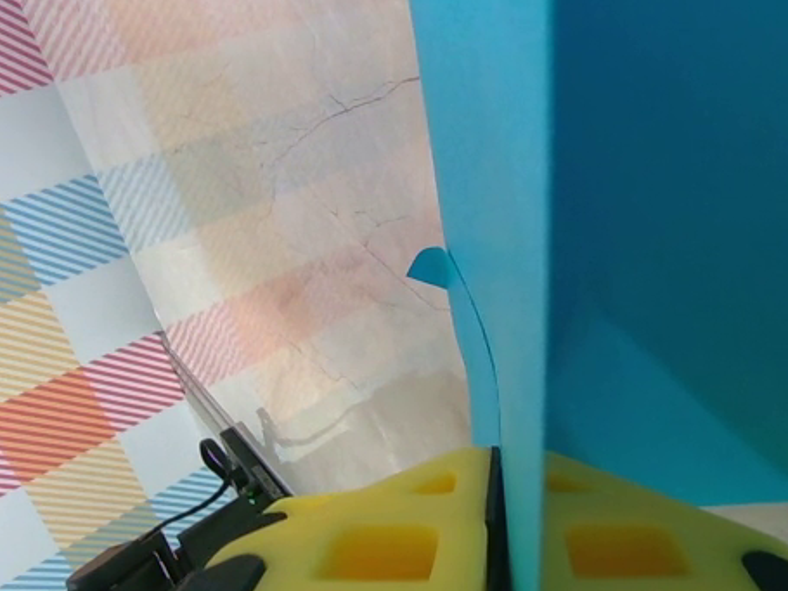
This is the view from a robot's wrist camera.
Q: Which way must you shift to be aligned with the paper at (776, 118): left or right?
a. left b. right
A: b.
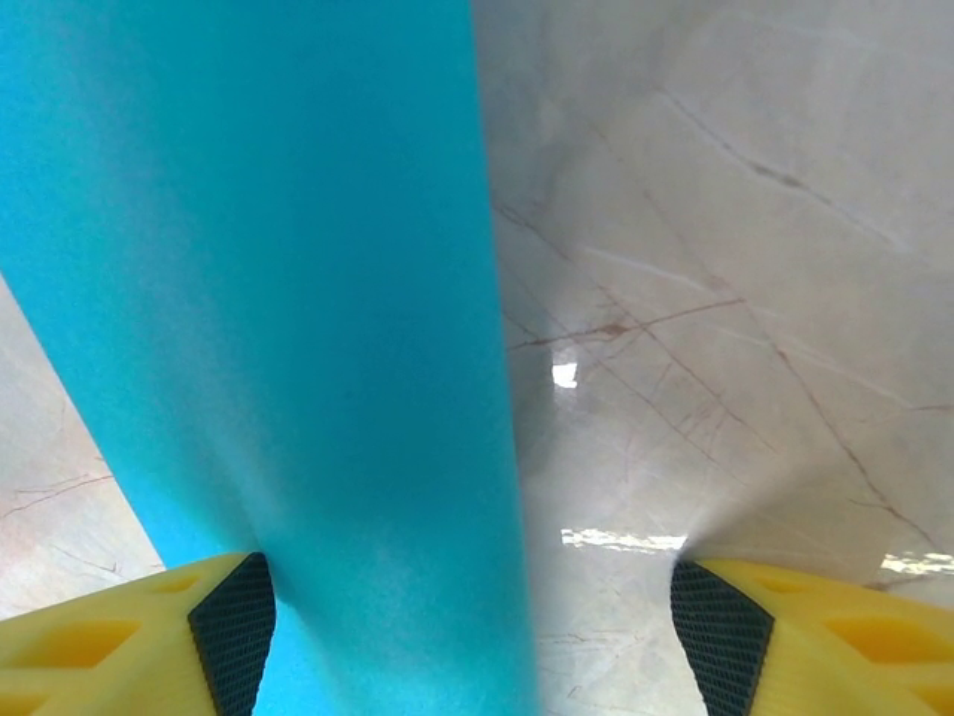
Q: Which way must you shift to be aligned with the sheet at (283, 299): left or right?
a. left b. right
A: a.
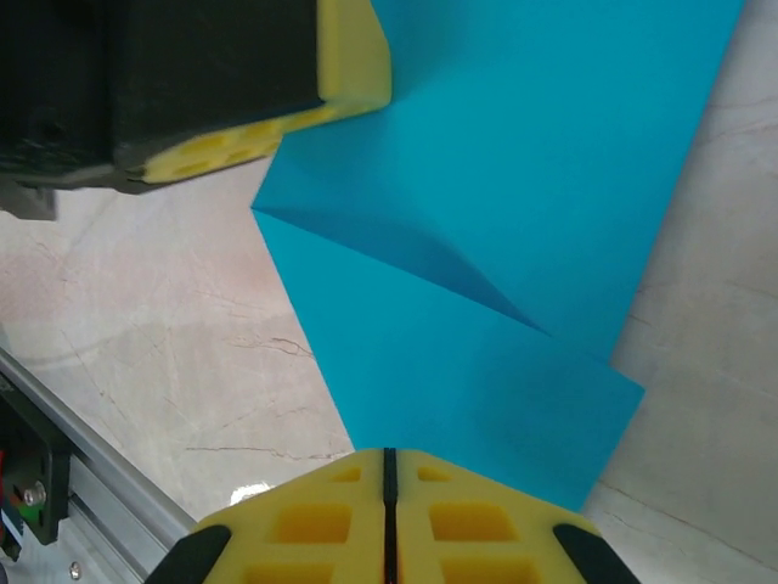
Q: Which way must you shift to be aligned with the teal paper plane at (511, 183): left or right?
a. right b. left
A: a.
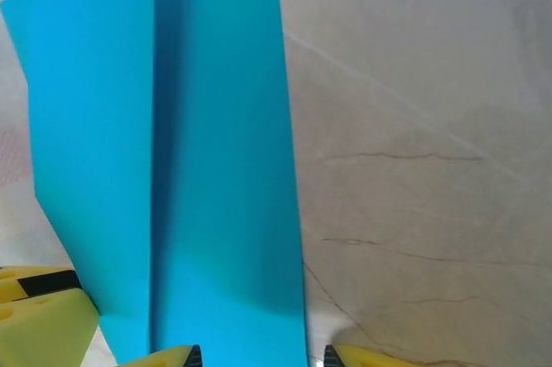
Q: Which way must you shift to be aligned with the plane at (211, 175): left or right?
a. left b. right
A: a.
